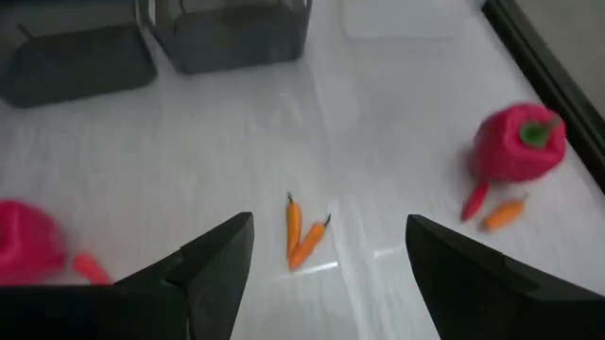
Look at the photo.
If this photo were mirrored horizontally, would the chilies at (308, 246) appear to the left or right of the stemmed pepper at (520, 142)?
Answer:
right
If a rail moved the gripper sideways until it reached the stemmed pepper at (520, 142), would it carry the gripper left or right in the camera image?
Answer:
right
